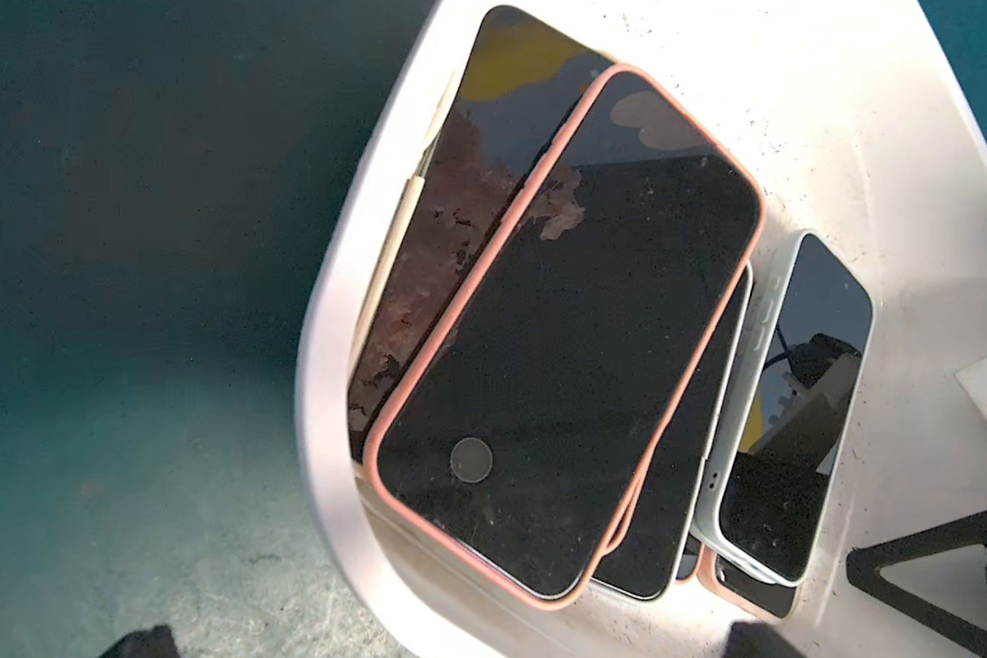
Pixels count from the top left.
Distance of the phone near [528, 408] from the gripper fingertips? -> roughly 81mm
